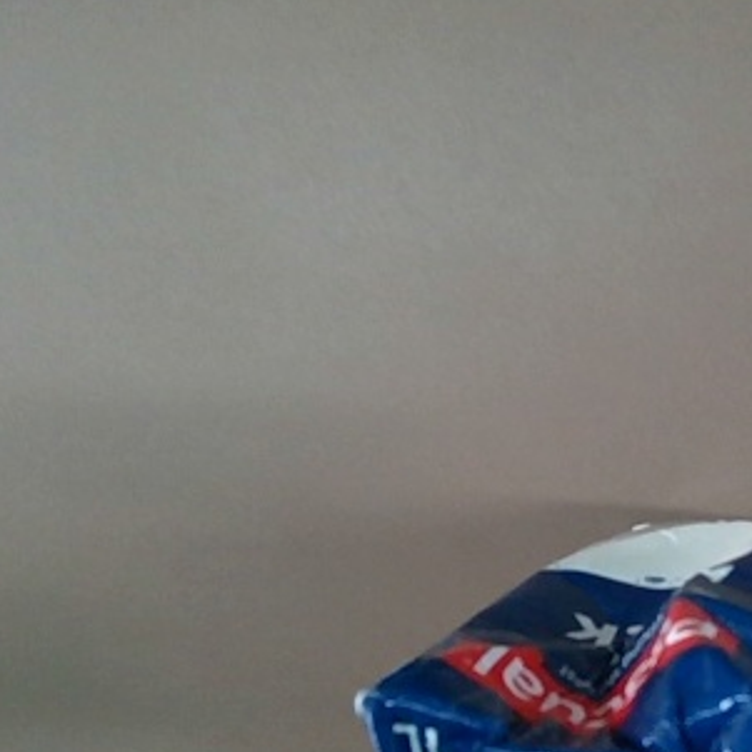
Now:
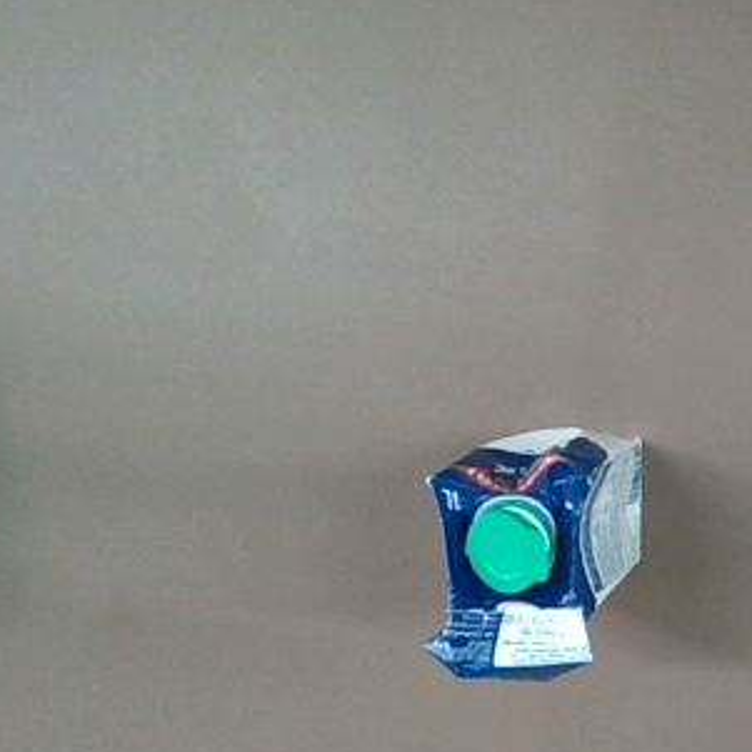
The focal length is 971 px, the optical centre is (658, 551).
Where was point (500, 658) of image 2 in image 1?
out of view
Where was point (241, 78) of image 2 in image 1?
[196, 6]
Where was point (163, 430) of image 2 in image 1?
[134, 560]
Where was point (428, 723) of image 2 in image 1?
out of view
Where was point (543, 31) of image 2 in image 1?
out of view
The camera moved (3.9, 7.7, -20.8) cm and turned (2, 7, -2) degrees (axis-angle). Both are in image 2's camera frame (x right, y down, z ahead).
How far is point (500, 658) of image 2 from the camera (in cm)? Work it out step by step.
Same point in image 1: out of view, so can't triangulate
Depth by eye ~ 35.3 cm
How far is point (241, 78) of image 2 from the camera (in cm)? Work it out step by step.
Same point in image 1: (196, 6)
Lens distortion: too large to triangulate
Depth by eye ~ 50.6 cm
